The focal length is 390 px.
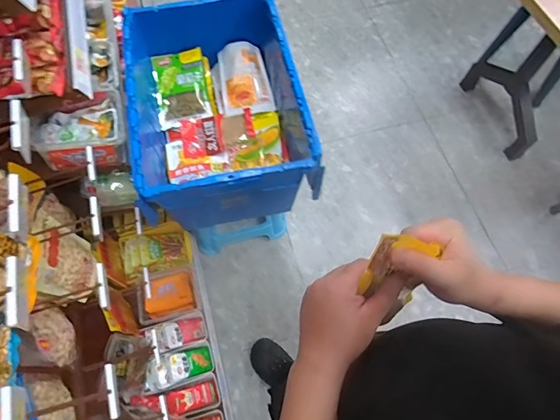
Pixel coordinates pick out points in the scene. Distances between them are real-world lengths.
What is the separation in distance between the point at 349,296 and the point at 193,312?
2.970 ft

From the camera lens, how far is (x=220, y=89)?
1.157 metres

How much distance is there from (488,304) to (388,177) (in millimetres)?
1290

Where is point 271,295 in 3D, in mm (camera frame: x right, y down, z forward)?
(-33, 329, 1481)

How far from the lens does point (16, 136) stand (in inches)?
19.96

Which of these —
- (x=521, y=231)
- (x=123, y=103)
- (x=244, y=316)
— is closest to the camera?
(x=123, y=103)

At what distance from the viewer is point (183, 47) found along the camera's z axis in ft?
3.701

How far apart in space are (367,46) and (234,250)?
118.0cm

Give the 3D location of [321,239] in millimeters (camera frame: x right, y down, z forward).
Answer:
(162, 119, 1546)

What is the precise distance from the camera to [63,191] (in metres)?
0.978

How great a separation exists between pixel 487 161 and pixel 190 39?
1294 mm

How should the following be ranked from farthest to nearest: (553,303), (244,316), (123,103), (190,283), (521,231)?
(521,231) > (244,316) > (190,283) > (123,103) > (553,303)

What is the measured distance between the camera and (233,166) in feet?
3.402

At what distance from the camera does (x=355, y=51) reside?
1.864 m

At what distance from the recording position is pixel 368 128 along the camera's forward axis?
1736 mm

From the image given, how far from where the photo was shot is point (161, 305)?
119.3 centimetres

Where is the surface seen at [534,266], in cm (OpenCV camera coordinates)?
(97.7, 21.7, 153.3)

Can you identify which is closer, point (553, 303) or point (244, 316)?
point (553, 303)

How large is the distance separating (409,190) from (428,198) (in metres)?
0.078

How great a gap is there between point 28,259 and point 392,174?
1.382 meters

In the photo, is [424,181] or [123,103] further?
[424,181]

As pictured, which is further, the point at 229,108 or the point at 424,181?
the point at 424,181

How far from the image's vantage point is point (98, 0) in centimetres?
101.6
